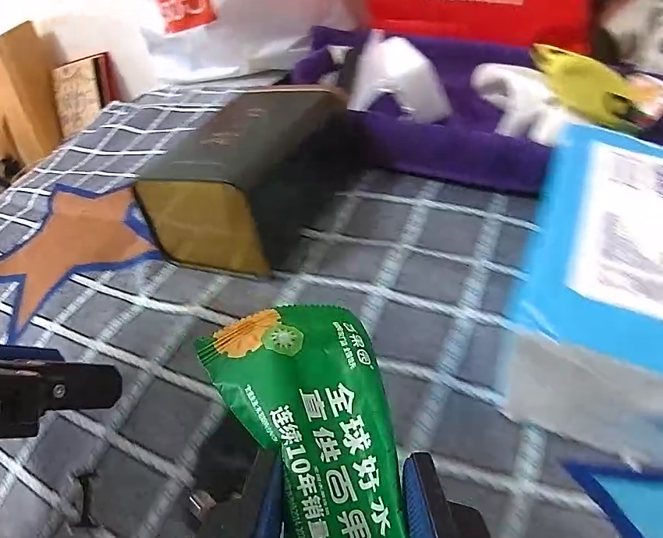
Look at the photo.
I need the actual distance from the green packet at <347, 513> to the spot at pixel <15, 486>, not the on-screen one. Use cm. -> 17.8
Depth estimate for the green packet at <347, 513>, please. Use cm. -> 10.3
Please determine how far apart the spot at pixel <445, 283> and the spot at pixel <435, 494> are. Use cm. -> 15.2
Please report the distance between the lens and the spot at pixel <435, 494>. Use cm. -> 9.0
